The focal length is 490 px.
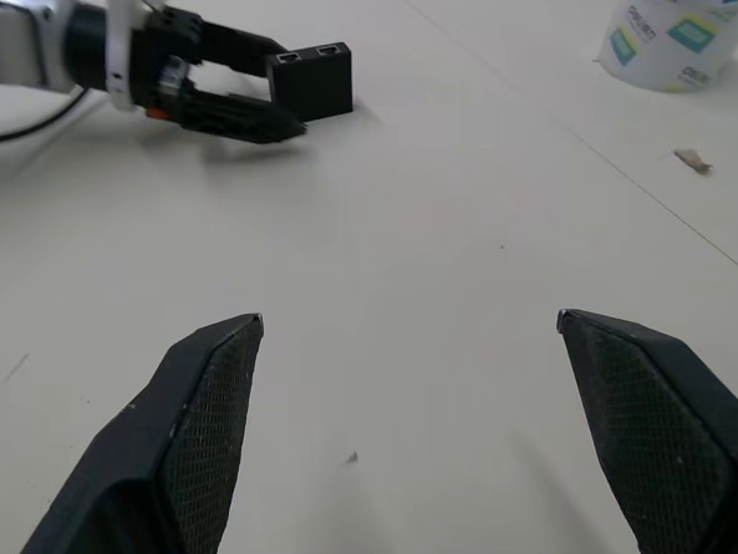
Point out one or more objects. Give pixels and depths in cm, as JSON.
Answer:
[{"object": "box", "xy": [319, 82], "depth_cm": 30.5}]

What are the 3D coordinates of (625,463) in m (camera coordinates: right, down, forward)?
(0.041, 0.030, 0.079)

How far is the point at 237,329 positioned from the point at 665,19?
1.262ft

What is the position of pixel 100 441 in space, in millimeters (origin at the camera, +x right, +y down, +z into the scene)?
(-34, 21, 61)

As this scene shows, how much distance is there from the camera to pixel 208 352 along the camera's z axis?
0.08 metres

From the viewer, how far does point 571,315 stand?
0.336 ft

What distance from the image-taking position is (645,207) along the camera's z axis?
0.891 ft

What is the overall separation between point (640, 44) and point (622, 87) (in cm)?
3.0

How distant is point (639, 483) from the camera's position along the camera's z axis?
0.244 ft

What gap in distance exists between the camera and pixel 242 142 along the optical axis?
0.989ft

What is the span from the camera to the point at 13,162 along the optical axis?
0.28m

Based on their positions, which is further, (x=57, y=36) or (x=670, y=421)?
(x=57, y=36)

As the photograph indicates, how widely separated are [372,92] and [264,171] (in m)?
0.11

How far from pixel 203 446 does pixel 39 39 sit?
274 mm

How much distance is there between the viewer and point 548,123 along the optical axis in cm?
32.6

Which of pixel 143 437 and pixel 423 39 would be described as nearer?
pixel 143 437

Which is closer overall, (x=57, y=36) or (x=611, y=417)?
(x=611, y=417)

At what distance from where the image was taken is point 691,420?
64 mm
